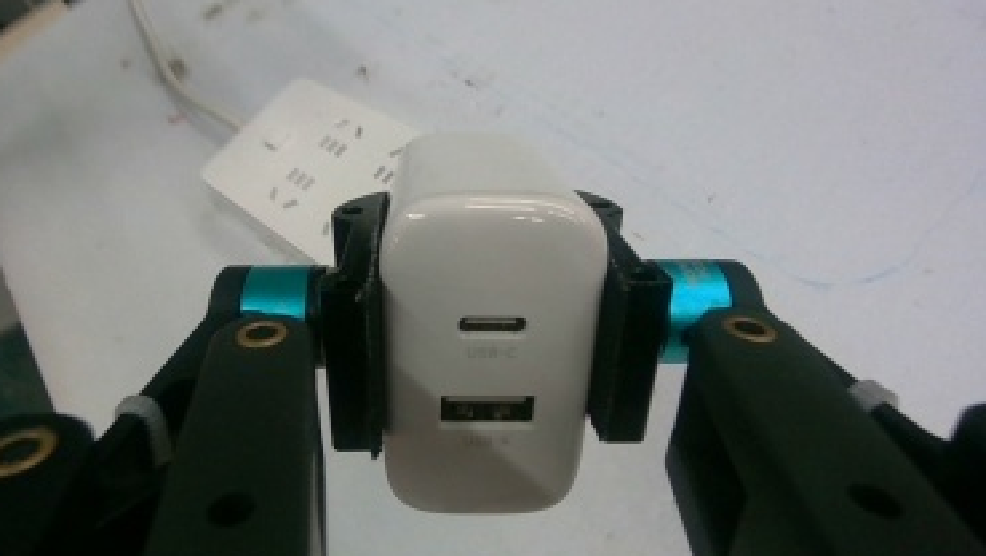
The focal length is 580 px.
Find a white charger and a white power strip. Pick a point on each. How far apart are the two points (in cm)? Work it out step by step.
White charger: at (493, 260), depth ~ 8.5 cm
White power strip: at (313, 156), depth ~ 30.8 cm
Offset in the image plane ~ 9.1 cm
Depth offset = 30.8 - 8.5 = 22.3 cm
Distance = sqrt(offset in the image plane**2 + depth offset**2) = sqrt(9.1**2 + 22.3**2) = 24.1 cm
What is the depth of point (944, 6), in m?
0.292
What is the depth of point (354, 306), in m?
0.082
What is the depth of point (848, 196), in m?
0.256
